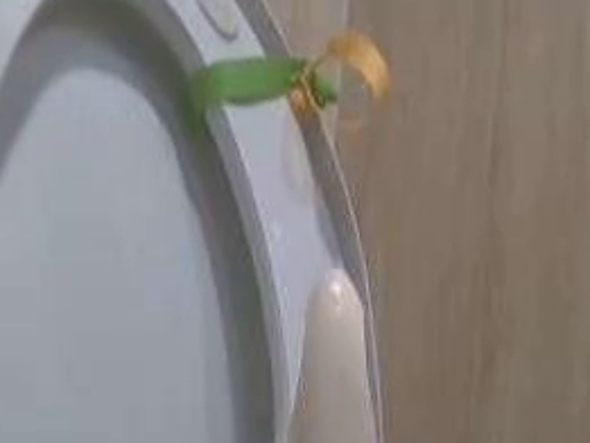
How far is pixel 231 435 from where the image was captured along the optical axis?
493mm

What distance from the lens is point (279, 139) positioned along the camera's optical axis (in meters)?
0.557

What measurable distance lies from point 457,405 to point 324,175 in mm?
369

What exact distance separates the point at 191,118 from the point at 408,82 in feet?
1.766

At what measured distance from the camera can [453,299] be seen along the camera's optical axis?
2.890 feet

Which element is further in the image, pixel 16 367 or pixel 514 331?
pixel 514 331

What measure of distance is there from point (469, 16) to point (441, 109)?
0.094 meters

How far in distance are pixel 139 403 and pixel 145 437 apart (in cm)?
1.7

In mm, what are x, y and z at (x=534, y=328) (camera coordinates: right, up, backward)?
(260, -89, -794)

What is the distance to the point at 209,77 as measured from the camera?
0.537 m

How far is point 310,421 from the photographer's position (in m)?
0.185

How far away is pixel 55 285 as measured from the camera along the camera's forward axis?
1.484 ft

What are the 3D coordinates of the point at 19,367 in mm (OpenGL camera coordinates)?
(-163, -65, -426)

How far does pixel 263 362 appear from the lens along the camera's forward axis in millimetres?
494

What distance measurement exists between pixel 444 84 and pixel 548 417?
14.30 inches

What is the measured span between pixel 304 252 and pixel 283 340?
0.070 m

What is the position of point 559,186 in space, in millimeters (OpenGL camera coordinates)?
(289, 27, -812)

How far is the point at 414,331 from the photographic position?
91.4 centimetres

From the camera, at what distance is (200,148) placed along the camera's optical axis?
535 millimetres
